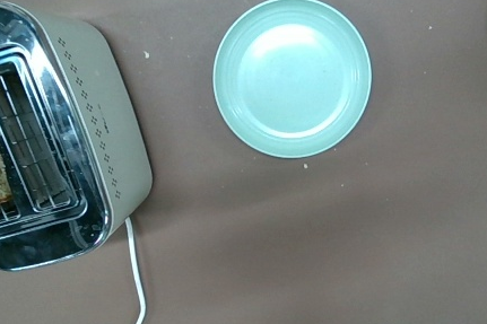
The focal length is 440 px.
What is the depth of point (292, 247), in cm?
62.7
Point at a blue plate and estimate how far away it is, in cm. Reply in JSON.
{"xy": [293, 69], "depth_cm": 56.4}
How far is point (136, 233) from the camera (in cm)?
62.0
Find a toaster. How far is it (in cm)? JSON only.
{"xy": [38, 72], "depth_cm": 39.1}
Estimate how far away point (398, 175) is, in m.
0.60
